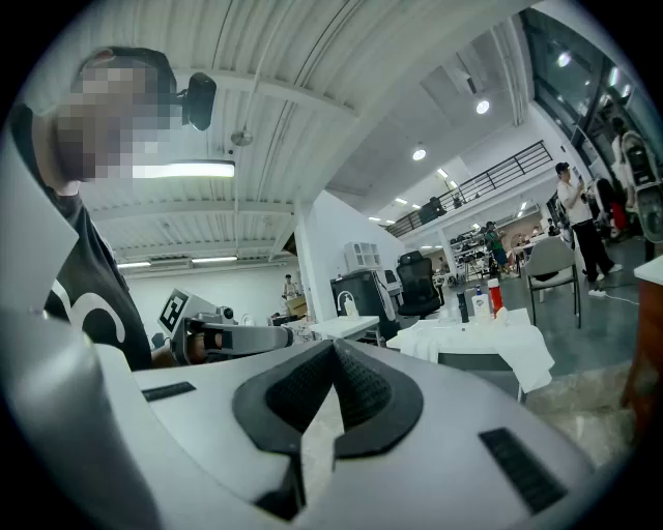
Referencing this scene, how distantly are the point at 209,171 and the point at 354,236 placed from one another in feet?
11.028

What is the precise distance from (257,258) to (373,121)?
191.81 inches

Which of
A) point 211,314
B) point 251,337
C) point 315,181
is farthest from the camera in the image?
point 315,181

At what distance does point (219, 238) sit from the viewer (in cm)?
327.8

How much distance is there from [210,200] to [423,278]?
3.462 meters

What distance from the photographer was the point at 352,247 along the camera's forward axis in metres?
3.583

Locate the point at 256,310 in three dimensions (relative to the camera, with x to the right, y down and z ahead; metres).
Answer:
(-2.361, 1.450, 4.383)

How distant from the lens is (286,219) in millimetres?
3004

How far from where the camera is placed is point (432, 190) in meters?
5.628

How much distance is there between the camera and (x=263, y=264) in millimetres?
4878

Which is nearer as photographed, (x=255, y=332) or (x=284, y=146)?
(x=255, y=332)

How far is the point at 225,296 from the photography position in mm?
4051

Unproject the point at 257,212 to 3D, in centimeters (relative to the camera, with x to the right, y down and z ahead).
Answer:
(-130.3, -85.9, 244.9)

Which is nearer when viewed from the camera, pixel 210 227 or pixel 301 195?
pixel 301 195

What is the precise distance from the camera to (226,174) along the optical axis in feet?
4.476

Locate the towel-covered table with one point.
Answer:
[487,337]

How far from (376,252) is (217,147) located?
3865 mm

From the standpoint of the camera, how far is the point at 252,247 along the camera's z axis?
150.38 inches
